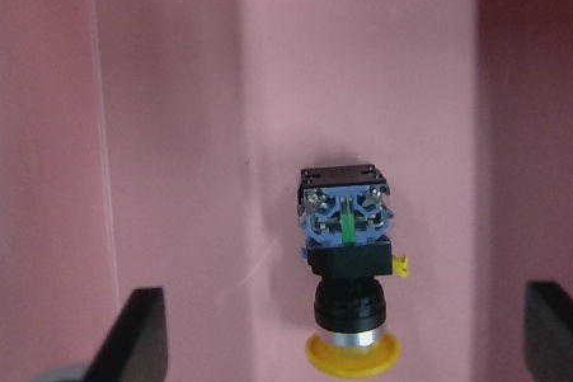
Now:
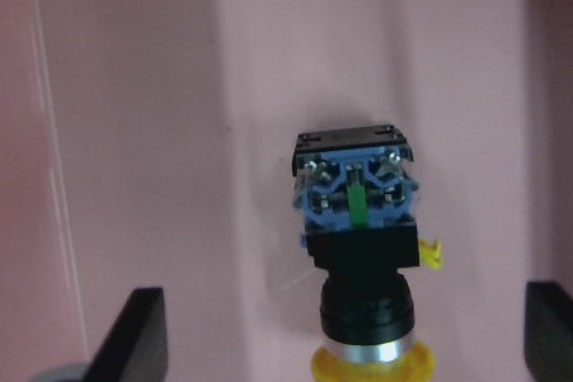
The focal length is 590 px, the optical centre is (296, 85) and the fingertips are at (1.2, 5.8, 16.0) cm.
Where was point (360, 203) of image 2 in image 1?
[349, 226]
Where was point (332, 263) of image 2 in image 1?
[326, 271]
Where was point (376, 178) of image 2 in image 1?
[362, 208]
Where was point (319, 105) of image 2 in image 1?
[318, 147]
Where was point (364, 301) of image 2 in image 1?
[349, 300]
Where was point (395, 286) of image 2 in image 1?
[373, 289]
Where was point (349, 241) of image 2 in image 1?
[340, 255]
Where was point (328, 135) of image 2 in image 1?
[325, 172]
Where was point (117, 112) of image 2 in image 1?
[159, 147]
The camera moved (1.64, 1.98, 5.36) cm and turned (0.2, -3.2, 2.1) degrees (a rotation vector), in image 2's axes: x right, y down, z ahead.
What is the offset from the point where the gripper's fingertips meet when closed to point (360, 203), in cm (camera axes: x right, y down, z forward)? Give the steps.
In image 1: (349, 226)
Lens distortion: small
With the camera's turn undone = (349, 226) rotated by (-0.2, 3.2, -2.1) degrees = (388, 226)
Disparity in x = 388 - 360 = 28 px
Pixels from centre = 388 - 296 = 92 px
Depth = (focal length * move right - pixels from centre * move ahead) / disparity = (590 * 1.64 - 92 * 5.36) / 28 = (967.6 - 493.12) / 28 = 474.48 / 28 = 16.9 cm
Right of the camera = (x - centre x) * depth / focal length = (360 - 296) * 16.9 / 590 = 1.8 cm
Down from the camera = (y - centre y) * depth / focal length = (203 - 85) * 16.9 / 590 = 3.4 cm
Offset = (right, down, depth) - fingertips = (1.8, 3.4, 16.9) - (1.2, 5.8, 16.0) = (0.6, -2.4, 0.9) cm
Between the fingers? no
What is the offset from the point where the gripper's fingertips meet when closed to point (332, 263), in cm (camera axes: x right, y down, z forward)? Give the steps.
In image 1: (326, 271)
Lens distortion: small
With the camera's turn undone = (326, 271) rotated by (-0.2, 3.2, -2.1) degrees = (366, 272)
Disparity in x = 366 - 332 = 34 px
Pixels from centre = 366 - 296 = 70 px
Depth = (focal length * move right - pixels from centre * move ahead) / disparity = (590 * 1.64 - 70 * 5.36) / 34 = (967.6 - 375.2) / 34 = 592.4 / 34 = 17.4 cm
Right of the camera = (x - centre x) * depth / focal length = (332 - 296) * 17.4 / 590 = 1.1 cm
Down from the camera = (y - centre y) * depth / focal length = (263 - 85) * 17.4 / 590 = 5.2 cm
Offset = (right, down, depth) - fingertips = (1.1, 5.2, 17.4) - (1.2, 5.8, 16.0) = (-0.1, -0.6, 1.4) cm
Between the fingers? maybe
